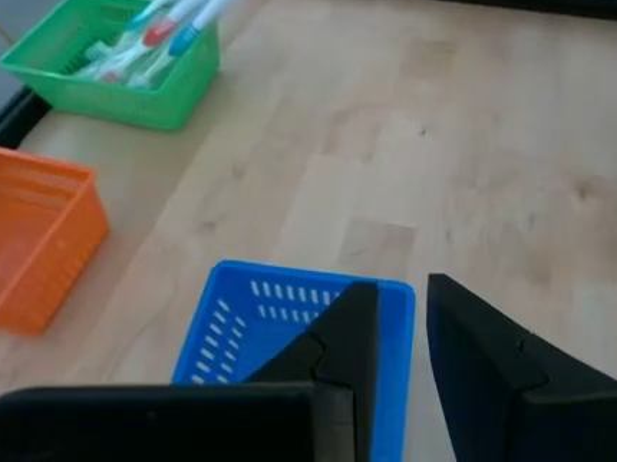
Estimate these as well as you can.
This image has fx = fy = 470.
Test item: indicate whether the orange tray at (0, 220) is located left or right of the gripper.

Left.

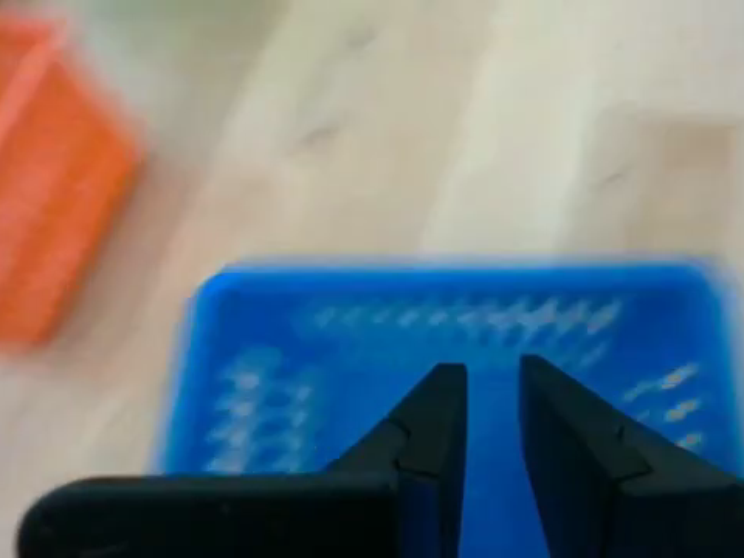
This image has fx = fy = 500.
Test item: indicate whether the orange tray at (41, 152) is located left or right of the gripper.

Left.

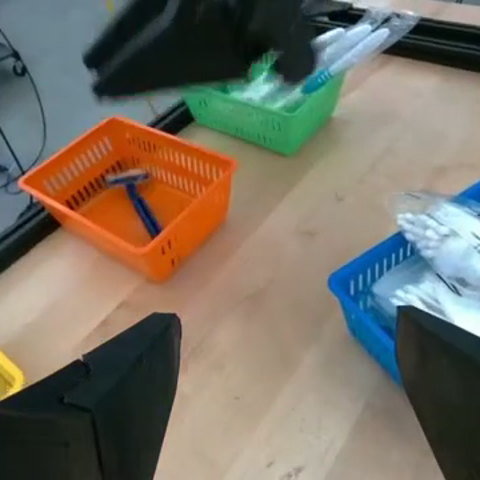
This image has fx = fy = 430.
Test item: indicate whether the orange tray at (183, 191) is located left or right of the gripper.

Left.

